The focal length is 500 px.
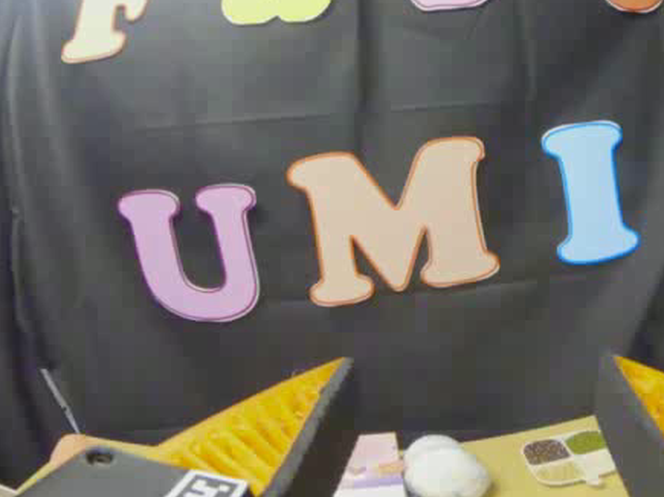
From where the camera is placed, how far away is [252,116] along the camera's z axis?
915 millimetres

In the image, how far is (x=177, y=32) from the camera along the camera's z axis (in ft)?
2.98

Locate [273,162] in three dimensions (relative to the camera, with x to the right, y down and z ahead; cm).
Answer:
(-11.2, -17.8, 92.2)

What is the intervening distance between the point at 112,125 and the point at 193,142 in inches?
7.86

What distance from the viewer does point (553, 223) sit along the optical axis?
2.909 ft

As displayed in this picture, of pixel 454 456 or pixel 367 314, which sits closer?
pixel 454 456

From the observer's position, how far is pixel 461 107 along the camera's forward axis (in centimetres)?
87.2

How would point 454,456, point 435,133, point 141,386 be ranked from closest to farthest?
point 454,456 < point 435,133 < point 141,386

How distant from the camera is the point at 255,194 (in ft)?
3.08

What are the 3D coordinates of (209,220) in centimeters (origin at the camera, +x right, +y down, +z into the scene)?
(-24.0, -5.4, 96.0)

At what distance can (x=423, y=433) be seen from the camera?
0.96 meters

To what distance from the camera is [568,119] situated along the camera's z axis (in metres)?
0.86

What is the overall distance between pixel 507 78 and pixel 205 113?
0.59 m

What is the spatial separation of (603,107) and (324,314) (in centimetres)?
72.3

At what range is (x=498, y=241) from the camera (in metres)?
0.90

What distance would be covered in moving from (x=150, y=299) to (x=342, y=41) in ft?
2.34

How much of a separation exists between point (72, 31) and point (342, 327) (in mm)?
933

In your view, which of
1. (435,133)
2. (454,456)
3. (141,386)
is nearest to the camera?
(454,456)

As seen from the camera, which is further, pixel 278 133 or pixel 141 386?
pixel 141 386

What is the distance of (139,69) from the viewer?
92.7cm

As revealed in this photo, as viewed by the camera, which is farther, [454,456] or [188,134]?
[188,134]

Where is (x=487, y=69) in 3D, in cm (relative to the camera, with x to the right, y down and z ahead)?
(28.5, -39.0, 85.8)

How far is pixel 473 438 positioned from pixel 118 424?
797mm
